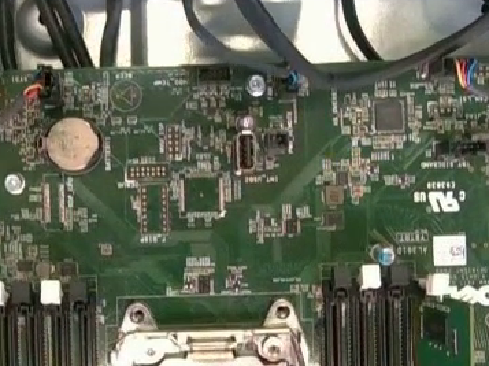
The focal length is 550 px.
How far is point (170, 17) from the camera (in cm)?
22.6
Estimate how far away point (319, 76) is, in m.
0.190
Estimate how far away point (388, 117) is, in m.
0.212
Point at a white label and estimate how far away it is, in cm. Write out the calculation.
Pixel: (449, 247)
Endpoints: (433, 252), (465, 249)
Span in the image = √((465 − 433)² + (252 − 249)²) = 32 px
Actual span ≈ 1.3 cm
Distance = focal length × actual span ÷ span in the image = 550 × 1.3 ÷ 32 = 22.3 cm
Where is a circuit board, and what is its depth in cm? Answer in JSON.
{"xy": [399, 210], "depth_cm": 21.1}
